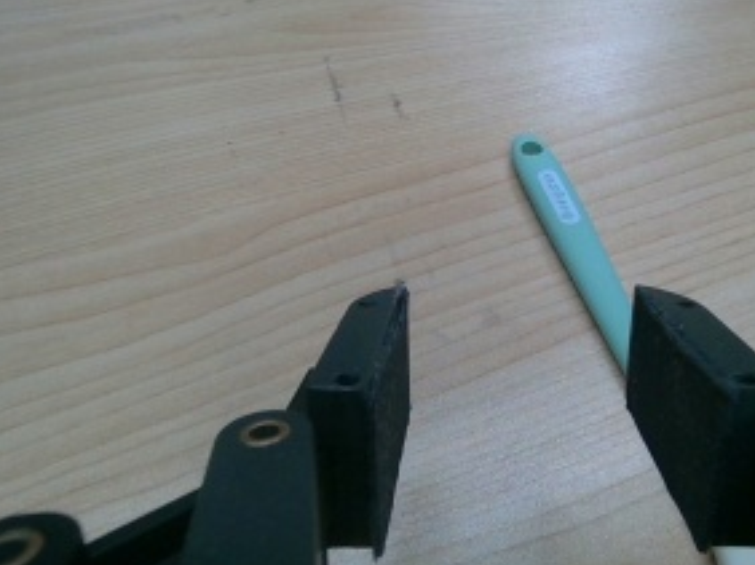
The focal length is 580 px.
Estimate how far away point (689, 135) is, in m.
0.218
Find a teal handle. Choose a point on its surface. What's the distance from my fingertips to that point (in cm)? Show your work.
Where the fingertips would meet: pixel (510, 338), depth ≈ 11.4 cm
Teal handle: pixel (560, 212), depth ≈ 18.5 cm
Ahead = object depth - fingertip depth = 18.5 - 11.4 = 7.1 cm
Right of the fingertips ≈ 2.2 cm
Down from the fingertips ≈ -3.5 cm
Straight-line distance = sqrt(ahead^2 + right^2 + down^2) = sqrt(7.1^2 + 2.2^2 + (-3.5)^2) = 8.2 cm
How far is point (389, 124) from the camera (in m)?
0.220
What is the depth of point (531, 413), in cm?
15.8
